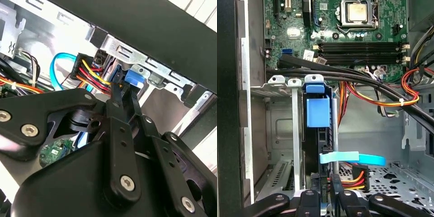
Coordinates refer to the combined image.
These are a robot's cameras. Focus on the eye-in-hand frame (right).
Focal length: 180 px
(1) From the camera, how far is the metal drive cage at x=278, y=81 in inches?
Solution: That's 6 inches.
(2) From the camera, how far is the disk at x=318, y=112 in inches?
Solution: That's 6 inches.
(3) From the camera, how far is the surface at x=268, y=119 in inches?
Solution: That's 12 inches.
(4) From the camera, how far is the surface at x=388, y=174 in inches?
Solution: That's 11 inches.
